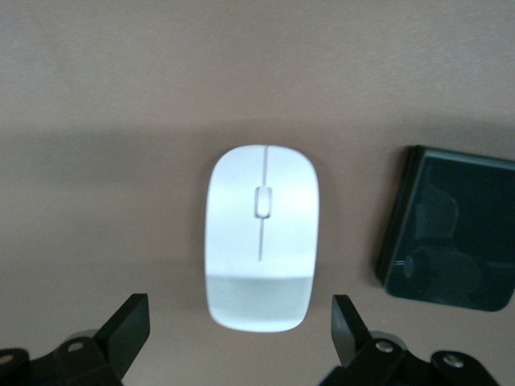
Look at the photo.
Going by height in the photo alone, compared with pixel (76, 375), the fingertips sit higher.
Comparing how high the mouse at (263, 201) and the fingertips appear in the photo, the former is higher.
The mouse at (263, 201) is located 0.062m from the end effector's fingertips.
